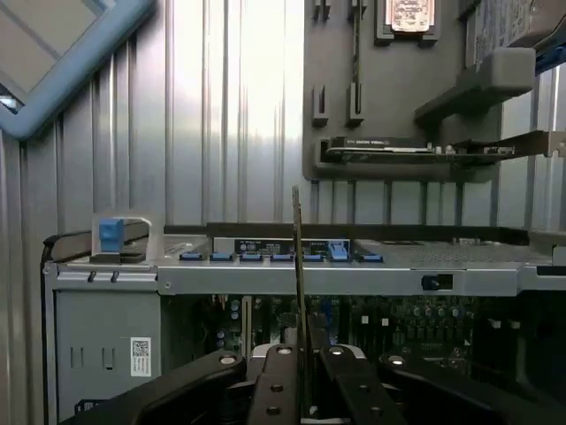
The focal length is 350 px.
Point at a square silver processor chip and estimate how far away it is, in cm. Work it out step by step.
Pixel: (408, 15)
Endpoints: (386, 16), (433, 16)
Apparent size = 433 - 386 = 47 px
Actual size: about 4.7 cm
Distance from the camera = focal length * actual size / apparent size = 350 * 4.7 / 47 = 35.0 cm
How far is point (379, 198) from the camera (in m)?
0.376
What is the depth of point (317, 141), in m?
0.327
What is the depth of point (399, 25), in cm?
34.2
